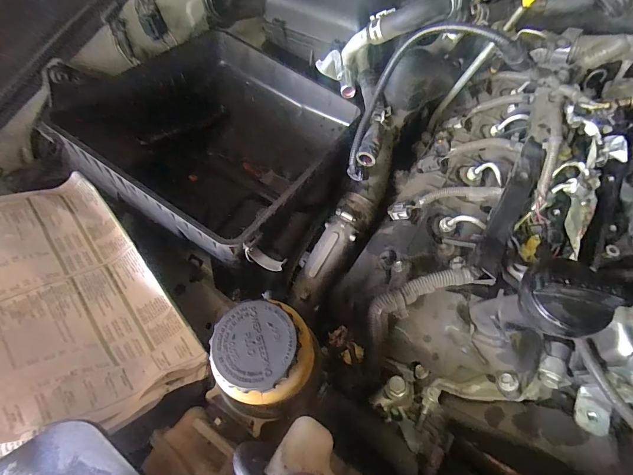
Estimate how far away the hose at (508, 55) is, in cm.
39.1
